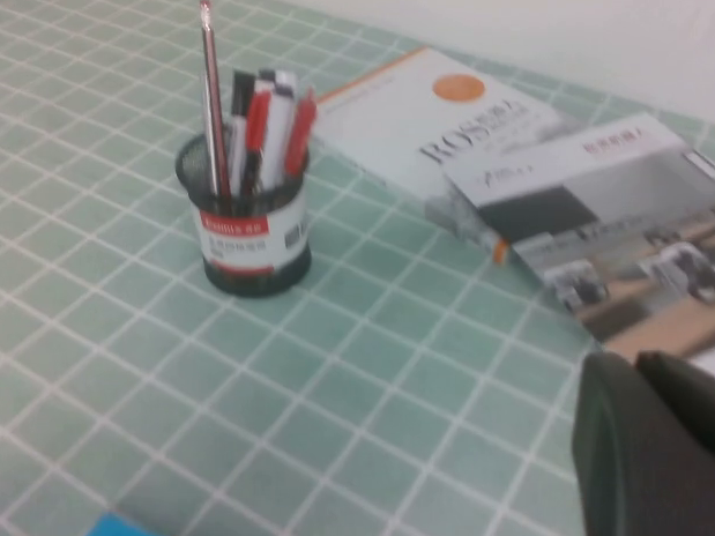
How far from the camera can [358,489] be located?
413mm

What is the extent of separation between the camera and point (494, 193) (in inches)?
22.77

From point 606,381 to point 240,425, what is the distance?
37.0 cm

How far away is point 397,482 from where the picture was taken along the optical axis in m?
0.41

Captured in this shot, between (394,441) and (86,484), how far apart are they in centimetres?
18.7

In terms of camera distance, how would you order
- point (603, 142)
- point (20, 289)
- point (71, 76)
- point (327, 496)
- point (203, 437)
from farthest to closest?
1. point (71, 76)
2. point (603, 142)
3. point (20, 289)
4. point (203, 437)
5. point (327, 496)

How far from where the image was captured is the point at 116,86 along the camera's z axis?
748 mm

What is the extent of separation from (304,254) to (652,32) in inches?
15.96

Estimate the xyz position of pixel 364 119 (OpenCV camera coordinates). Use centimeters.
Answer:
(0.7, -14.4, 67.8)

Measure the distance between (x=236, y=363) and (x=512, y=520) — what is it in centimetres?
20.6

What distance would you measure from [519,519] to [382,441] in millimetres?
91

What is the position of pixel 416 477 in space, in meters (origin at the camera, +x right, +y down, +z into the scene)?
(0.035, 0.125, 0.417)

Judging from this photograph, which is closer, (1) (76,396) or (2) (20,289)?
(1) (76,396)

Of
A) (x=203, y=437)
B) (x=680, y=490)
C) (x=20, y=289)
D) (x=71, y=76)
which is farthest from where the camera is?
(x=71, y=76)

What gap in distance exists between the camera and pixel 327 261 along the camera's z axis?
0.55m

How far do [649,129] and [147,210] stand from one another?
45.5cm

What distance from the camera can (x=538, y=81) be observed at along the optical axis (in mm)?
738

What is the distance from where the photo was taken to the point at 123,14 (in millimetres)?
874

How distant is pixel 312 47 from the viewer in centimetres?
78.4

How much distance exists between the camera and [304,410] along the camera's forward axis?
1.487ft

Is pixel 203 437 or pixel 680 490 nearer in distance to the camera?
pixel 680 490

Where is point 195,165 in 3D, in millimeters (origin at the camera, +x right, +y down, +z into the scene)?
(-112, -71, 486)
